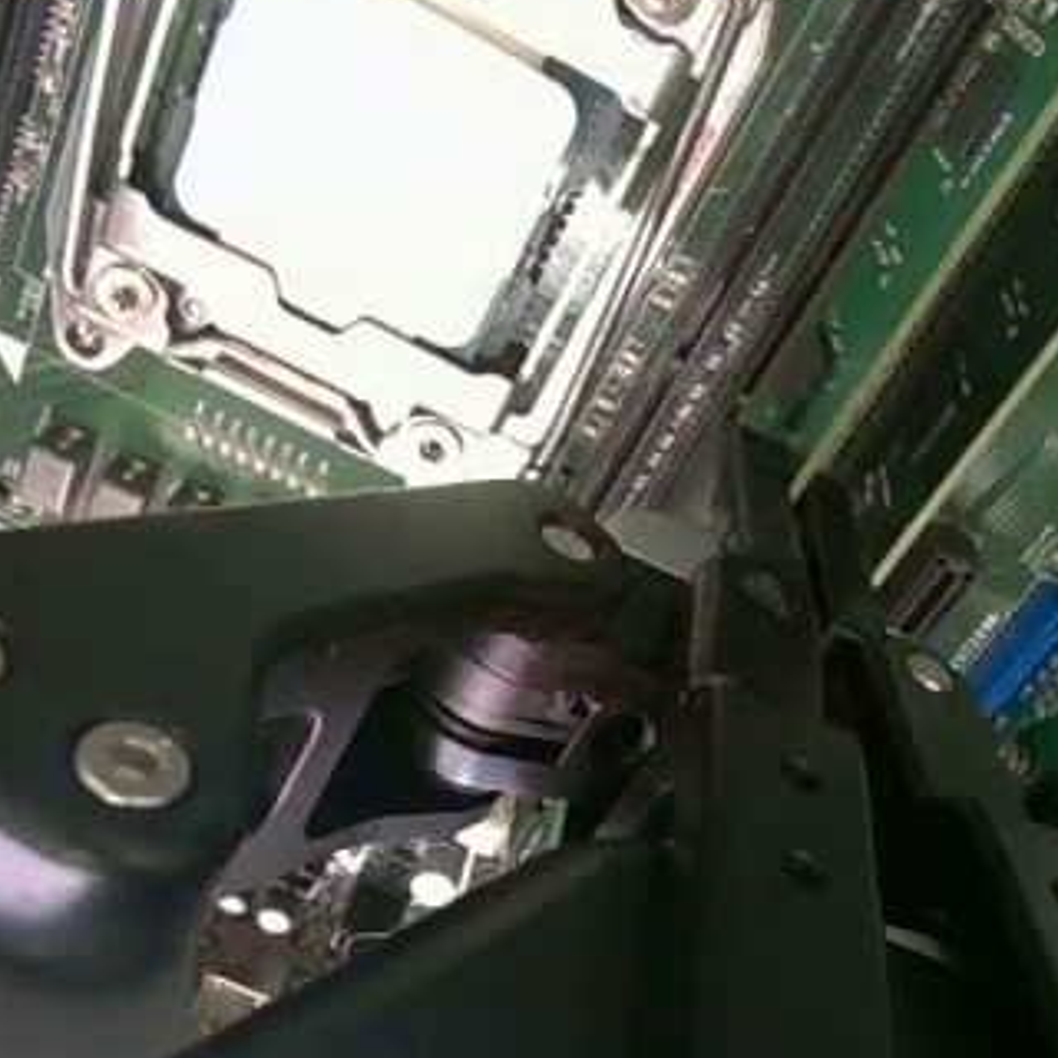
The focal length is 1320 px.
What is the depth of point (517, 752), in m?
0.115
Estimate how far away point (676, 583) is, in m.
0.132
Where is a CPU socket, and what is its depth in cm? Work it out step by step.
Location: (421, 74)
Edges: (87, 64), (693, 189)
Apparent size = √((693 − 87)² + (189 − 64)²) = 619 px
True size ≈ 7.8 cm
Distance = focal length × true size / apparent size = 1320 × 7.8 / 619 = 16.6 cm
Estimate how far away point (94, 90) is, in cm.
16.6
